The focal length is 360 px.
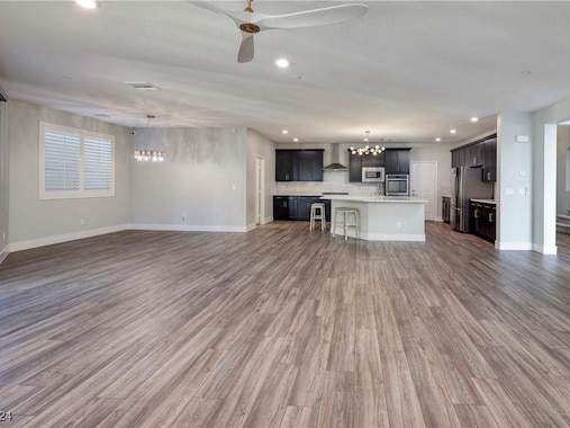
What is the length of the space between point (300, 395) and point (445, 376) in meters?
0.92

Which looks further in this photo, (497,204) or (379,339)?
(497,204)

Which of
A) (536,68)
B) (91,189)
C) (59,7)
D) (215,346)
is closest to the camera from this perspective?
(215,346)

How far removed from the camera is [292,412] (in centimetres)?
191

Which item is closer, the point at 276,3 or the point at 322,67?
the point at 276,3

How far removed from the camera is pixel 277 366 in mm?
2418

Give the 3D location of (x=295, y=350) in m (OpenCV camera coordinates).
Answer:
(0.08, 0.99, 2.65)

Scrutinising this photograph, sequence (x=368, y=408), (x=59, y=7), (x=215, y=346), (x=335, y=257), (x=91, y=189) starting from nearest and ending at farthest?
(x=368, y=408)
(x=215, y=346)
(x=59, y=7)
(x=335, y=257)
(x=91, y=189)

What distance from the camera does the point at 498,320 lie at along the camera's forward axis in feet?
10.3

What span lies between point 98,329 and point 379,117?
640cm

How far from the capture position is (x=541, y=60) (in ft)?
12.9

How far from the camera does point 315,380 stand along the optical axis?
2238 millimetres

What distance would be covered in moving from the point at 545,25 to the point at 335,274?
3537 mm

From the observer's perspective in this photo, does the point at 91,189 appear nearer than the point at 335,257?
No

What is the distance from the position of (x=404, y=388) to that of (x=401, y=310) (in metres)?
1.42

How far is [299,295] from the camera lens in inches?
157

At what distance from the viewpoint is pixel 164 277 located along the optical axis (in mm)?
4897

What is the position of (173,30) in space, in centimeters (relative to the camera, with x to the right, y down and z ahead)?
(-106, -176, 362)

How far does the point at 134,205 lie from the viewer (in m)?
10.2

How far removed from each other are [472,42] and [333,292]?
2.99 meters

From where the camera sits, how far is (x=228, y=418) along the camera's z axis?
1887 mm

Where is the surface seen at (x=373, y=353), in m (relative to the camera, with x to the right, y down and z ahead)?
(0.64, 0.99, 2.57)

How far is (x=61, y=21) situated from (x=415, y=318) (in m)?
4.25
